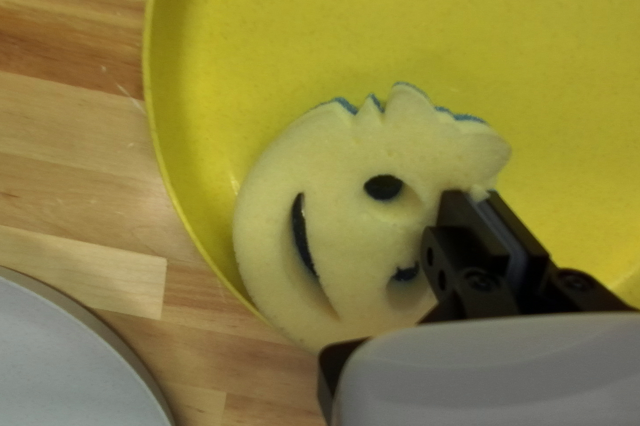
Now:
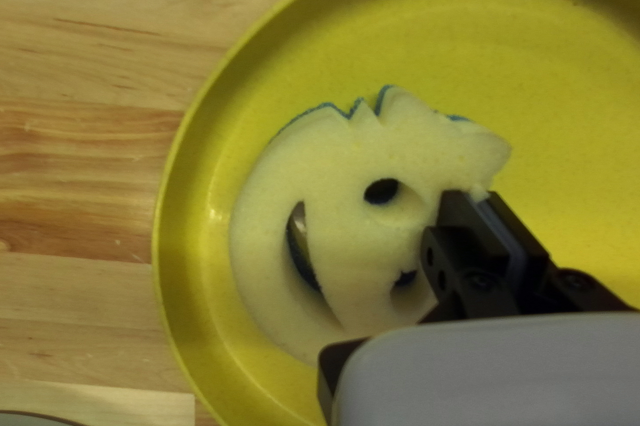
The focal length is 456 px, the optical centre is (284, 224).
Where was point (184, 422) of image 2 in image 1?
[153, 291]
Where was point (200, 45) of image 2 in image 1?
out of view
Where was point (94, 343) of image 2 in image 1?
[66, 187]
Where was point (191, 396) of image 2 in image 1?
[163, 261]
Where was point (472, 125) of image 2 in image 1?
moved
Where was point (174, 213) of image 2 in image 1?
[168, 22]
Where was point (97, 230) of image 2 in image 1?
[82, 52]
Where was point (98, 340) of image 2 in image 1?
[70, 184]
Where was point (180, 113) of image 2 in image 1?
out of view
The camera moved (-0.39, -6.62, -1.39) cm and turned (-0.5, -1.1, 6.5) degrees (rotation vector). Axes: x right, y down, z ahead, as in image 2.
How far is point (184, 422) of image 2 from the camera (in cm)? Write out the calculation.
Match in image 1: (153, 291)
Lens distortion: small
With the camera's turn undone = (153, 291) rotated by (0.5, 1.1, -6.5) degrees = (171, 300)
Parallax in y = 300 - 422 = -122 px
Pixels from centre = 300 - 224 = 76 px
Depth = (focal length · move down - pixels from centre · move ahead) / parallax = (456 · (-6.62) - 76 · (-1.39)) / (-122) = (-3018.72 - (-105.64)) / (-122) = -2913.08 / (-122) = 23.9 cm
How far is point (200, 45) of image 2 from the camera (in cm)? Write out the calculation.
Match in image 1: out of view, so can't triangulate
Depth by eye ≈ 17.8 cm
